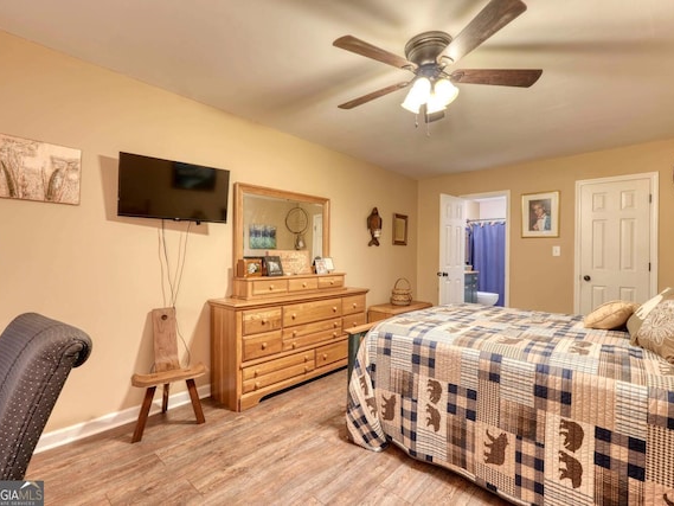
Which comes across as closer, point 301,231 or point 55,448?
point 55,448

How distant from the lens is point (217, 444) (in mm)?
2118

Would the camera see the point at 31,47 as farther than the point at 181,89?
No

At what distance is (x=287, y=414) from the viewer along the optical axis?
253 centimetres

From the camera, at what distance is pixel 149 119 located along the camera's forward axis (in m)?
2.47

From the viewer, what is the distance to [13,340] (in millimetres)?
1030

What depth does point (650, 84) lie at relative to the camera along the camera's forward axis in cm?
220

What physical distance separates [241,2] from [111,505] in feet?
8.14

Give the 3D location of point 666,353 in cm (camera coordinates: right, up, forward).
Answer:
(145, -44, 142)

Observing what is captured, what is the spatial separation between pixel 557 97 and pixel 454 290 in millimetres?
3093

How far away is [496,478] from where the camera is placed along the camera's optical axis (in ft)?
5.13

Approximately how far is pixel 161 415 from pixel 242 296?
1.03m

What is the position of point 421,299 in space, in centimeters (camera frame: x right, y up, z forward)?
(133, -72, 517)

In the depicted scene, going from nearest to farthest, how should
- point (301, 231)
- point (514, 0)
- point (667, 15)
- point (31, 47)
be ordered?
point (514, 0), point (667, 15), point (31, 47), point (301, 231)

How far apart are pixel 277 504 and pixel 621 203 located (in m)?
4.27

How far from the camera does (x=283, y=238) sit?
330cm

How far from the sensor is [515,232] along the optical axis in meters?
4.28

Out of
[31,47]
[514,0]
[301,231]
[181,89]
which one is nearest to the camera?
[514,0]

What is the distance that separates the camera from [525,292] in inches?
165

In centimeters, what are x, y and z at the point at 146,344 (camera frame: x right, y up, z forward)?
(-140, -67, 249)

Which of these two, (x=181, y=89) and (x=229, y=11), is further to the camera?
(x=181, y=89)

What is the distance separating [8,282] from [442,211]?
4453mm

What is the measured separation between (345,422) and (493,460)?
3.58ft
